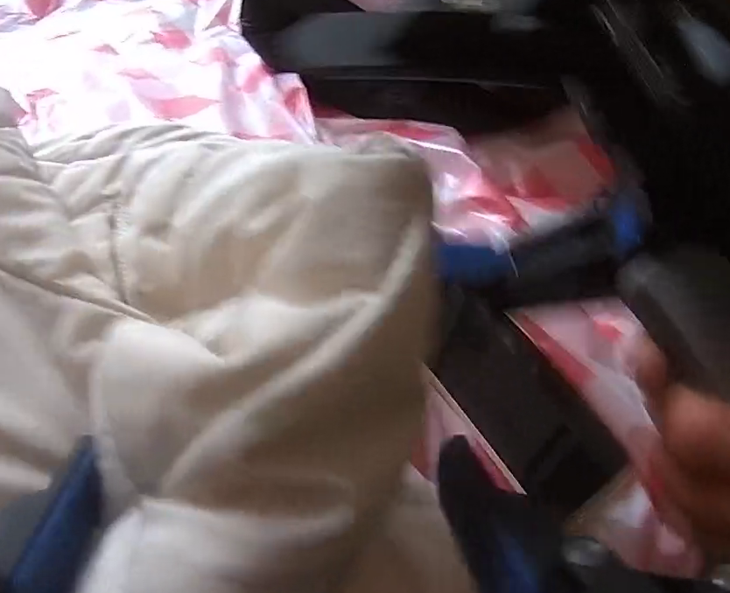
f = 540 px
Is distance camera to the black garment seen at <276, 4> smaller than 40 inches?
Yes.
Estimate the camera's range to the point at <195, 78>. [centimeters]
The camera is 51.6 centimeters from the point at <195, 78>.
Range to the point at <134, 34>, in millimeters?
I'd estimate 602 millimeters.
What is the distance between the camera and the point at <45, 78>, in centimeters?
The depth is 49.4 centimeters.
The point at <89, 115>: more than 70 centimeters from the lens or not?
No.
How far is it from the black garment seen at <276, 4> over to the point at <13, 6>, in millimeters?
My estimate is 459 millimeters.
